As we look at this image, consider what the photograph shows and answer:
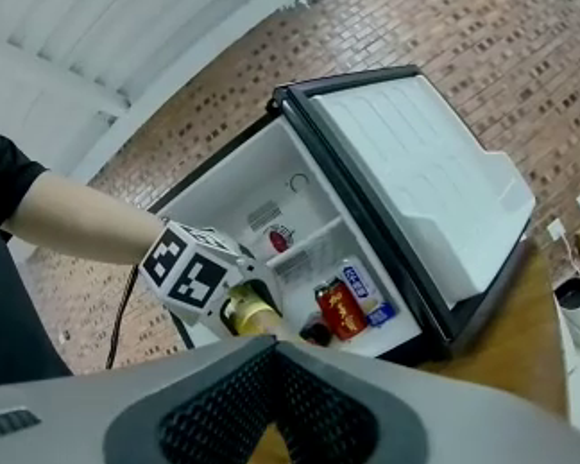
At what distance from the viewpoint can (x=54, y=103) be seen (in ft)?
5.399

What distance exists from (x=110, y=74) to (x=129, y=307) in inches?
77.99

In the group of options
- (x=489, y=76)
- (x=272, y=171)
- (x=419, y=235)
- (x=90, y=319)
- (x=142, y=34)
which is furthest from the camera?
(x=90, y=319)

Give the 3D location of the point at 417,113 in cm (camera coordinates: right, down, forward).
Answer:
(28.0, -25.1, 52.2)

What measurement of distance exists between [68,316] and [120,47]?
269.4 centimetres

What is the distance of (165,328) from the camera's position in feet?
6.325

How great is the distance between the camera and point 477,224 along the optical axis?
1.433 ft

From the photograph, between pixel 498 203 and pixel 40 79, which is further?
pixel 40 79

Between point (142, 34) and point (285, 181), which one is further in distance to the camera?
point (142, 34)

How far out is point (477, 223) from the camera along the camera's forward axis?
1.434 ft

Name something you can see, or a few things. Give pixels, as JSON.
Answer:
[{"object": "bottle", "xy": [251, 312]}]

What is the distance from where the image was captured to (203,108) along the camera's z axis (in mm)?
1800

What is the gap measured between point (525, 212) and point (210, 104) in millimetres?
1917

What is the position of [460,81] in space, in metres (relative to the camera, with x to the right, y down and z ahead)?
(1.008, -0.850, 1.284)

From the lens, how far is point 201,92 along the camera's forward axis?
5.938 feet

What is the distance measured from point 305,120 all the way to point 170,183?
1740 millimetres

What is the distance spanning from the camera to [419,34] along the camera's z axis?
1.336 m

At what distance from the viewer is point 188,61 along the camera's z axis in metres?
1.837
